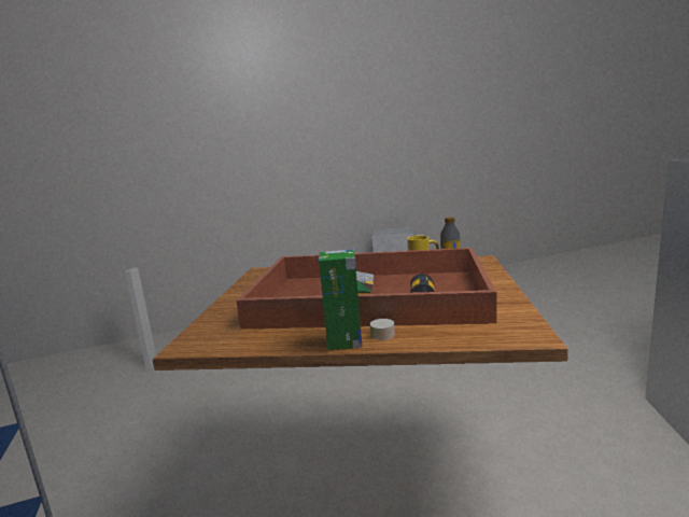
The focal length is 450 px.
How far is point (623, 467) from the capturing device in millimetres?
1640

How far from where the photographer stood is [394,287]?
4.279 feet

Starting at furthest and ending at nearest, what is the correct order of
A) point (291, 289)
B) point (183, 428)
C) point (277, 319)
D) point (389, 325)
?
point (183, 428) > point (291, 289) > point (277, 319) > point (389, 325)

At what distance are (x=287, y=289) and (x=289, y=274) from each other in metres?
0.108

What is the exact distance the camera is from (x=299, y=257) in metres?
1.447

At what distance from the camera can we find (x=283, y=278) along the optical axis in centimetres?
143.8

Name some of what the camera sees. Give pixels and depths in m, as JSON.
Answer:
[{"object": "box", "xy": [340, 299], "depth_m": 0.924}, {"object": "cylinder", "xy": [382, 329], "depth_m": 0.974}]

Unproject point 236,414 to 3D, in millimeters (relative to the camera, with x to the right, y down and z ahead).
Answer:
(-519, 746, 2178)

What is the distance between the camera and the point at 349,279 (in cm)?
91.4

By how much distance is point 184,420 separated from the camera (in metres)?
2.162

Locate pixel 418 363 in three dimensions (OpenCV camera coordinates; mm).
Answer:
(150, 213, 922)

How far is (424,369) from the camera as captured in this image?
95.70 inches

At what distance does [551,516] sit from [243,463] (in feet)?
3.728

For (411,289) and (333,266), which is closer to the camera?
(333,266)

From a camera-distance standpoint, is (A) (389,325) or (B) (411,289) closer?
(A) (389,325)

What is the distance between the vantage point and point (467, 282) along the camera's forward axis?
128.7 cm

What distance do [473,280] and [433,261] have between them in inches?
5.80

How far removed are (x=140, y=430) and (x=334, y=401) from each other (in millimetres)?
912
